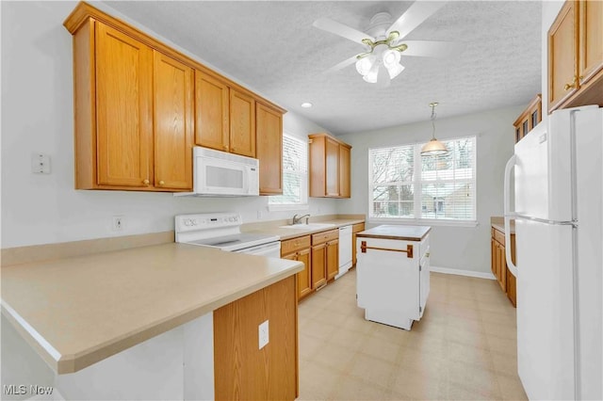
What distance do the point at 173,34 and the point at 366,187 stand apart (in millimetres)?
4027

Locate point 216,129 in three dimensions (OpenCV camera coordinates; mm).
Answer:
(-786, -656, 2336)

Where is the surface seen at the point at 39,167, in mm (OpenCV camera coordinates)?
(-1591, -203, 1536)

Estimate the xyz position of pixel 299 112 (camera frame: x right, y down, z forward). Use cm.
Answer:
(-4, -143, 412)

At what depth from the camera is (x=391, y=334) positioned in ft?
7.77

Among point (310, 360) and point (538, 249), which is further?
point (310, 360)

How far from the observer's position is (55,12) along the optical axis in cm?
163

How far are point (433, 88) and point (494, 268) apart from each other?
110 inches

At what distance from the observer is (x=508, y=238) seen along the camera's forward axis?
67.6 inches

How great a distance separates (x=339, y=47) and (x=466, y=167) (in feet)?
10.6

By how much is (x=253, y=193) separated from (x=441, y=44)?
79.3 inches

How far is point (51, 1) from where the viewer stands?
162 cm

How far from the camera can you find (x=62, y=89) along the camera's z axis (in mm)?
1635

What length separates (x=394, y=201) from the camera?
16.1ft

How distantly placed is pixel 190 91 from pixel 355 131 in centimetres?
374

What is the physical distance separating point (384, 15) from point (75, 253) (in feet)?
8.87

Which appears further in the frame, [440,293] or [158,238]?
[440,293]

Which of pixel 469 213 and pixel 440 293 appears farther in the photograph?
pixel 469 213

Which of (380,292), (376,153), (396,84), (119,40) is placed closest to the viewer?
(119,40)

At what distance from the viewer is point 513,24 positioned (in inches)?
80.6

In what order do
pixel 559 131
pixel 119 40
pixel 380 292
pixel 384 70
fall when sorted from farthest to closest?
pixel 380 292 > pixel 384 70 > pixel 119 40 > pixel 559 131

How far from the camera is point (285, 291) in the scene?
4.53 ft

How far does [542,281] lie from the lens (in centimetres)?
129
